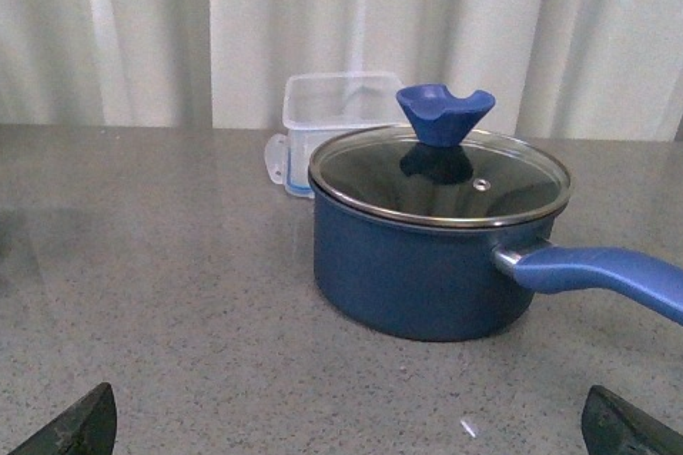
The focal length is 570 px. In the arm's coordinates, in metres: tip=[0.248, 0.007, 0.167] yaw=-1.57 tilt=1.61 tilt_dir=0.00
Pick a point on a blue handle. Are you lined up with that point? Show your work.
Blue handle: at (633, 288)
Spot straight below the gripper: below the picture
Gap right in the picture ≈ 0.143 m
Gap up in the picture ≈ 0.142 m
Picture right, in the arm's axes = (cos(yaw), sin(yaw)) = (cos(-1.57), sin(-1.57)) = (0.001, -1.000)
Picture up, in the arm's axes = (-sin(yaw), cos(yaw)) = (1.000, 0.001)
Move = gap right * picture right + gap up * picture up = 0.143 * (0.001, -1.000) + 0.142 * (1.000, 0.001) = (0.142, -0.143) m
Goal = tip + move = (0.248, 0.007) + (0.142, -0.143) = (0.390, -0.136) m
Length of the move = sqrt(0.142^2 + (-0.143)^2) = 0.202 m
Lined up (within 0.02 m)? 0.202 >= 0.02, so no
